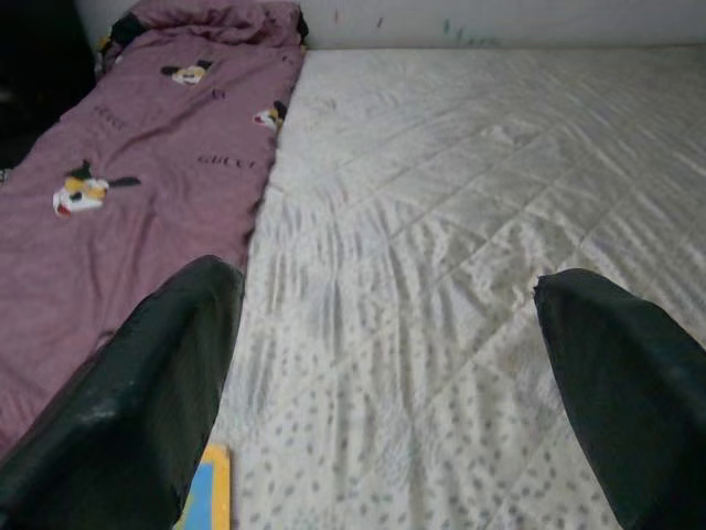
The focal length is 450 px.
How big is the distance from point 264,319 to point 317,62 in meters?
0.894

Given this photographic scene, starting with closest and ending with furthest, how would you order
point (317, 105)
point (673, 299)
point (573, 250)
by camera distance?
point (673, 299)
point (573, 250)
point (317, 105)

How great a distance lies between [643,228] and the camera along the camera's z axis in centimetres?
64.4

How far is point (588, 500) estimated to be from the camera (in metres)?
0.367

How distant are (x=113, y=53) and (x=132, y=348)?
138.5 centimetres

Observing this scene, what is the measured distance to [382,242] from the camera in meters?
0.620

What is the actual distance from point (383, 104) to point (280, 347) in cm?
67.1

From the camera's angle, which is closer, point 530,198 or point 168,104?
point 530,198

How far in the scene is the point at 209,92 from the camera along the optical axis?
94.9 cm

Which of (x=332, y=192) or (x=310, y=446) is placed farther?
(x=332, y=192)

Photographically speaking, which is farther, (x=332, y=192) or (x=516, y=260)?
(x=332, y=192)

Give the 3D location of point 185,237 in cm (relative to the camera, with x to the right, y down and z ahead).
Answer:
(-22.1, -3.0, 59.6)

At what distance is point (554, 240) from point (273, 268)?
0.387 meters

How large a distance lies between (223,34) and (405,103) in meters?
0.540

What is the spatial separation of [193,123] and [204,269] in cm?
85.3

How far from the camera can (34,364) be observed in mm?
444

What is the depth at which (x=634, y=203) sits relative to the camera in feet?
2.272

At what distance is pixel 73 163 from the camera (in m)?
0.753

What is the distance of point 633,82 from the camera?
1.094 metres

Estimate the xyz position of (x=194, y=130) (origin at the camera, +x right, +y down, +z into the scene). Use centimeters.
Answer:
(-29.1, -23.9, 82.9)

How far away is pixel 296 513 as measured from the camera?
36.2 centimetres

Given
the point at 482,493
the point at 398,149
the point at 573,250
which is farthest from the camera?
the point at 398,149

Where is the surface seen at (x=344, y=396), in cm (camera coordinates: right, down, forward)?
(-0.8, 13.3, 44.1)
